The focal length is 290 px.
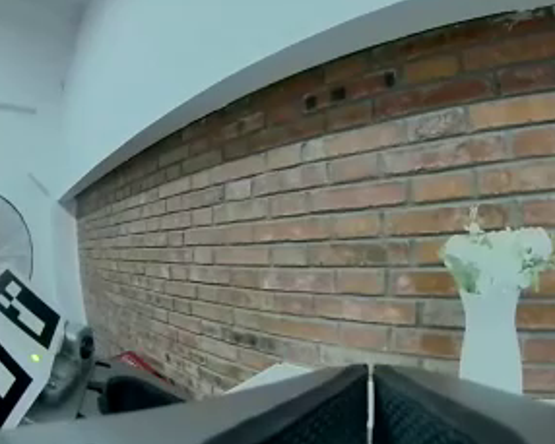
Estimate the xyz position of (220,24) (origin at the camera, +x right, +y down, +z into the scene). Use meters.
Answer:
(-0.162, -0.464, 0.647)

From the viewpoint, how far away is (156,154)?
1.154m

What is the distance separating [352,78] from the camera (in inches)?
21.97

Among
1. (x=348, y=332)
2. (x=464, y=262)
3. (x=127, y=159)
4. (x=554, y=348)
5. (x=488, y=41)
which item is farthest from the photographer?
(x=127, y=159)

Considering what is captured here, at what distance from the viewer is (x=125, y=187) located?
4.553ft

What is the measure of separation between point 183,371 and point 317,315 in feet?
2.365

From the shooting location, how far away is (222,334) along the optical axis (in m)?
0.878

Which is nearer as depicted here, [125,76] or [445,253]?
[445,253]

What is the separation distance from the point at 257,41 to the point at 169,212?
69.3cm

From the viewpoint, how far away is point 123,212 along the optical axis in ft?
4.627

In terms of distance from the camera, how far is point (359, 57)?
1.781ft

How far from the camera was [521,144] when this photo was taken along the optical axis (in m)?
0.342

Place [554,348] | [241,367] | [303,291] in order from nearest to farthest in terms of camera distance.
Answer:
[554,348]
[303,291]
[241,367]

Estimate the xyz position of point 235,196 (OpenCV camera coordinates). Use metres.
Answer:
(-0.112, -0.066, 0.811)

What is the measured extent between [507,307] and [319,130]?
49.8 centimetres

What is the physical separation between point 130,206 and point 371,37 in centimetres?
122.8

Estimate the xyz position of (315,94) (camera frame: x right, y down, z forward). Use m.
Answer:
(0.073, -0.286, 0.624)

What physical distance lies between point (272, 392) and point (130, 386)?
0.200 m

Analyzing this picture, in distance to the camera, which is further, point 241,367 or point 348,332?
point 241,367

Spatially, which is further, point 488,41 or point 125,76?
point 125,76

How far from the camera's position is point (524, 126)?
0.336m

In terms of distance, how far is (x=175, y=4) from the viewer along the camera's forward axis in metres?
0.831

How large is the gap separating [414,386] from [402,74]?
0.555 meters
